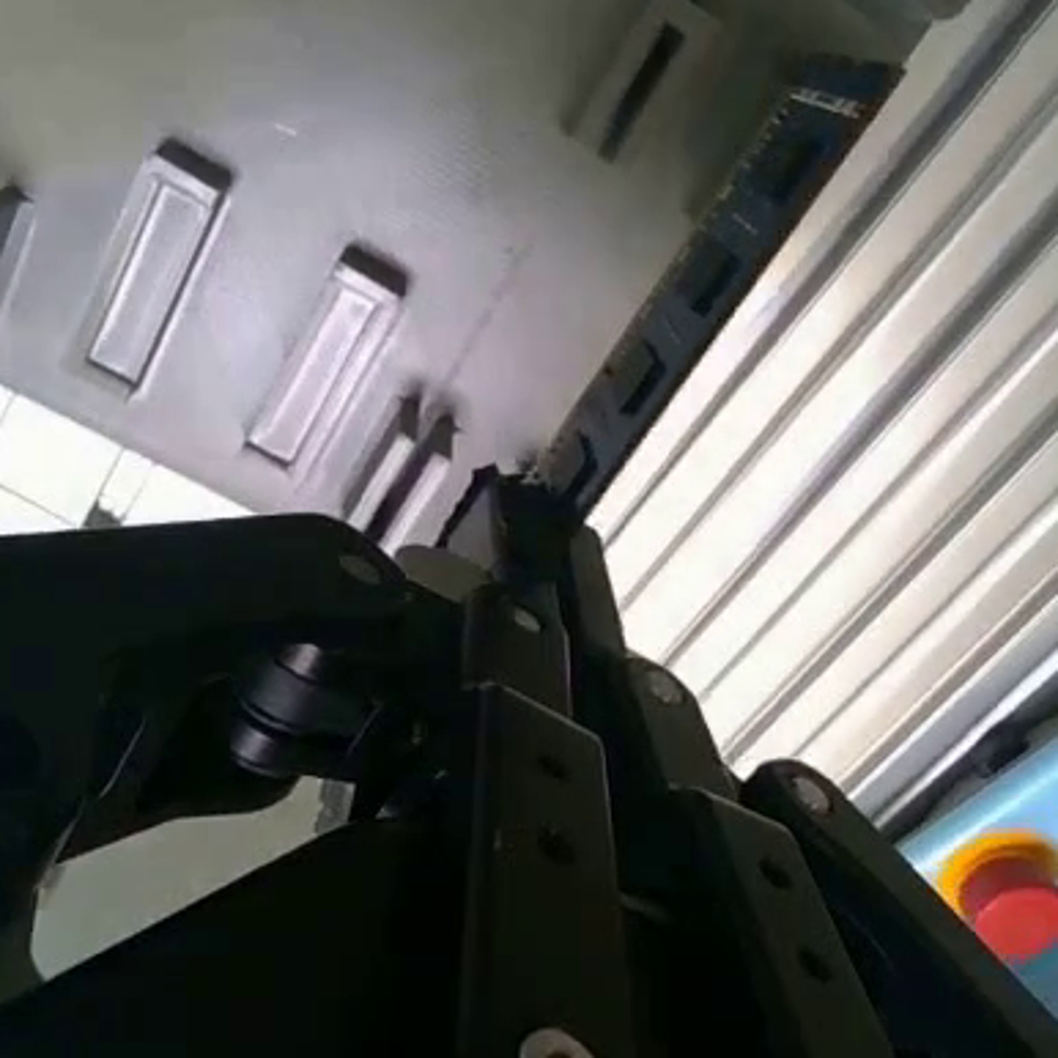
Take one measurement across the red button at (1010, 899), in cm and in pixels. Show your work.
True size: about 3.0 cm
Edge pixels: (985, 861), (1044, 950)
Size in the image = sqrt((1044 - 985)^2 + (950 - 861)^2) = 107 px
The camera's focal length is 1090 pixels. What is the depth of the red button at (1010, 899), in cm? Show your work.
Distance = focal length * true size / size in the image = 1090 * 3.0 / 107 = 30.6 cm
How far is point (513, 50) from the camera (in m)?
0.239
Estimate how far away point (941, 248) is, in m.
0.268
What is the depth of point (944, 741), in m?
0.341
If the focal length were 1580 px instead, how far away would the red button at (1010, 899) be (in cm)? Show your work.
Distance = focal length * true size / size in the image = 1580 * 3.0 / 107 = 44.3 cm
